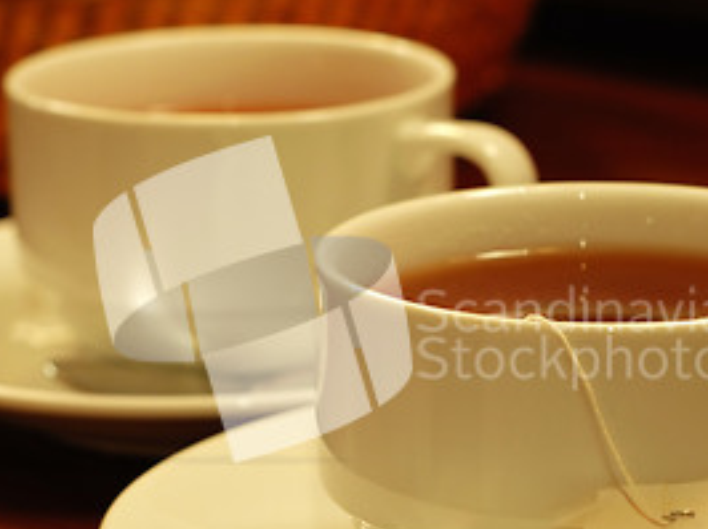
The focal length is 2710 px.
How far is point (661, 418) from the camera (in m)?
0.390
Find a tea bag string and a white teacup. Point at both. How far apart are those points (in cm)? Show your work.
Tea bag string: at (608, 431), depth: about 39.0 cm
White teacup: at (650, 386), depth: about 38.7 cm
Offset in the image plane: about 0.9 cm
Depth offset = 39.0 - 38.7 = 0.3 cm
Total distance = sqrt(offset in the image plane^2 + depth offset^2) = sqrt(0.9^2 + 0.3^2) = 0.9 cm
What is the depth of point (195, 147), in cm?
50.9
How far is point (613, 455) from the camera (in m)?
0.390
